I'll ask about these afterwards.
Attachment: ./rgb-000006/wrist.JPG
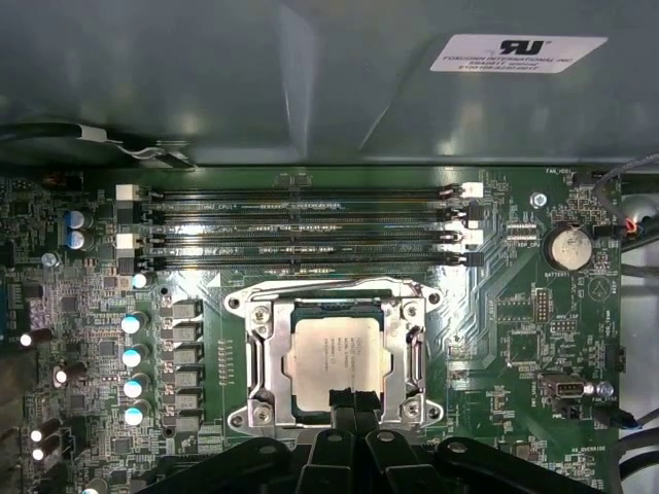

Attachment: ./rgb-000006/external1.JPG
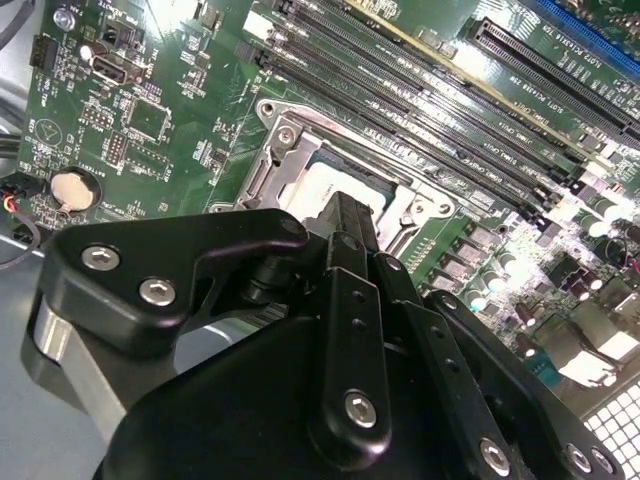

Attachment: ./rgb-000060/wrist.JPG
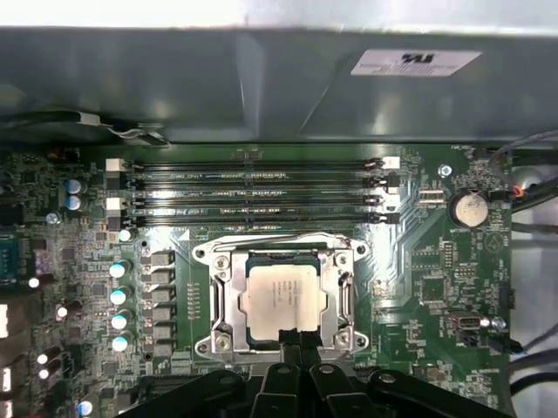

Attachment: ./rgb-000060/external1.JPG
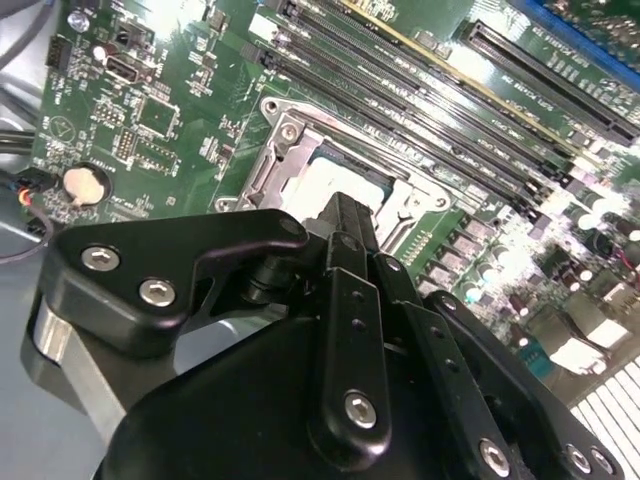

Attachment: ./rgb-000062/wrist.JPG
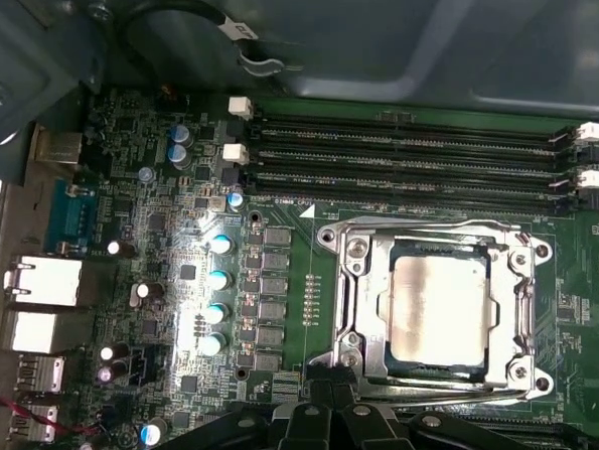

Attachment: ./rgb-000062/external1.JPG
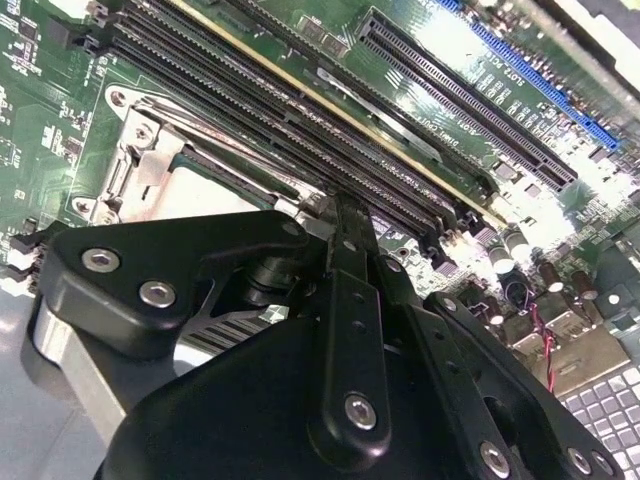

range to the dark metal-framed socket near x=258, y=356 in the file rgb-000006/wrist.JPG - 19 cm.
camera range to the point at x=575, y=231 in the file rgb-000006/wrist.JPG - 20 cm.
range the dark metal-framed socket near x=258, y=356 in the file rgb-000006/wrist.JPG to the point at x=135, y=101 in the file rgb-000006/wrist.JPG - 12 cm.
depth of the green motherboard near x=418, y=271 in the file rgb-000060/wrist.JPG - 21 cm.
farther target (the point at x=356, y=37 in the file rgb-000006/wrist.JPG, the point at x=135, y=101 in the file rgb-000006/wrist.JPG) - The point at x=135, y=101 in the file rgb-000006/wrist.JPG.
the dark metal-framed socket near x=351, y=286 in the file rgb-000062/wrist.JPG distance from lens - 17 cm.
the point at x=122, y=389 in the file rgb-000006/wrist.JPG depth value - 19 cm.
